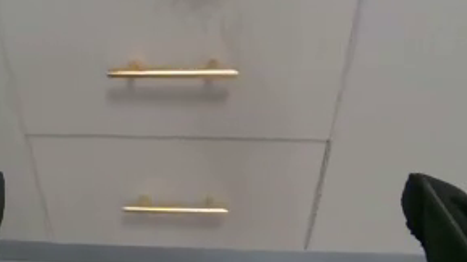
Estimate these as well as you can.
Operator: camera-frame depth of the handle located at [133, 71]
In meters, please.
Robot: Estimated at 0.655 m.
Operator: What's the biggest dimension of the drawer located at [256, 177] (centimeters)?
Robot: Probably 41.7 cm.
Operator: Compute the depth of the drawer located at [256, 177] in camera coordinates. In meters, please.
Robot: 0.789 m or so.
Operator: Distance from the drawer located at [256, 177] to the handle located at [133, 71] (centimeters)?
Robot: approx 25.2 cm
